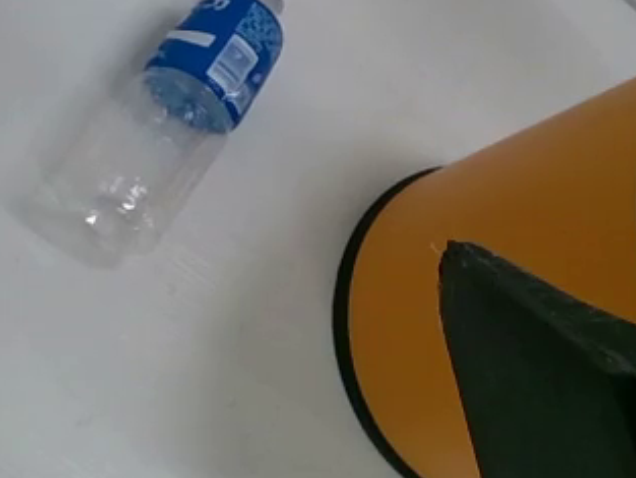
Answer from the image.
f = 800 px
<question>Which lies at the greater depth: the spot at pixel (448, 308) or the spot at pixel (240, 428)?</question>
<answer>the spot at pixel (240, 428)</answer>
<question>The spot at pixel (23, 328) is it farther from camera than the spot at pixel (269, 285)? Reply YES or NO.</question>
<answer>NO</answer>
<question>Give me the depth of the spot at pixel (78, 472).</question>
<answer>42.5 centimeters</answer>
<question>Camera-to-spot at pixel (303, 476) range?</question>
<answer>48.1 centimeters</answer>
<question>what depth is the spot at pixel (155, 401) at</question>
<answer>45.1 centimeters</answer>
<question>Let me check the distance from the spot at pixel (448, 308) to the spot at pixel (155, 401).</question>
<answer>33.1 centimeters</answer>
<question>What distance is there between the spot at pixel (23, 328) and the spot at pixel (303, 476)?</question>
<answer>18.5 centimeters</answer>
